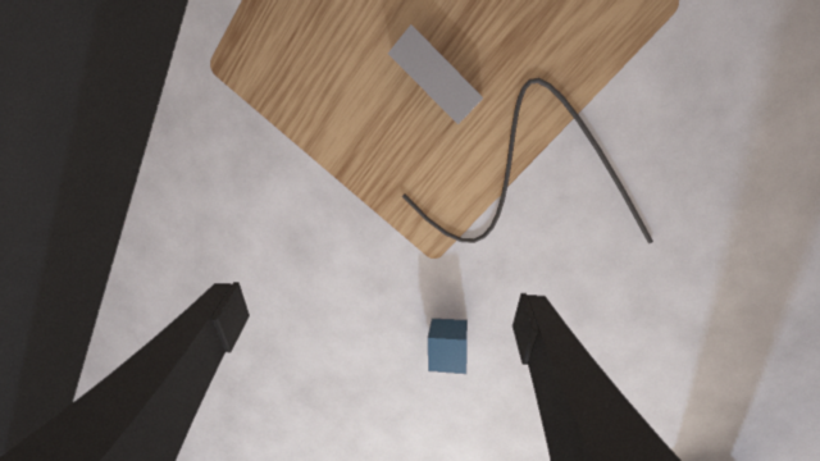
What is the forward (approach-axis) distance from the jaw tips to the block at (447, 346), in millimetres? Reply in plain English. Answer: Counting only the direction the gripper points, the block at (447, 346) is ahead of the jaw tips by 169mm.
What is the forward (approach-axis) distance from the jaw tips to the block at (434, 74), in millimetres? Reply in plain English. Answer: Counting only the direction the gripper points, the block at (434, 74) is ahead of the jaw tips by 275mm.
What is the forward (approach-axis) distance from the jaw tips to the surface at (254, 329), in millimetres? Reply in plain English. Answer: Counting only the direction the gripper points, the surface at (254, 329) is ahead of the jaw tips by 233mm.
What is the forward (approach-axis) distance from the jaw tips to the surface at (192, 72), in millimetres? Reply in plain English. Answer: Counting only the direction the gripper points, the surface at (192, 72) is ahead of the jaw tips by 333mm.
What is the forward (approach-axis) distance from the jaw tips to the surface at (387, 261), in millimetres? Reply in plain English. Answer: Counting only the direction the gripper points, the surface at (387, 261) is ahead of the jaw tips by 242mm.
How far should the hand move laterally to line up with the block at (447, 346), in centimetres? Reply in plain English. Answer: For the fingers to line up with the block at (447, 346), the hand should shift 4.5cm to the right.
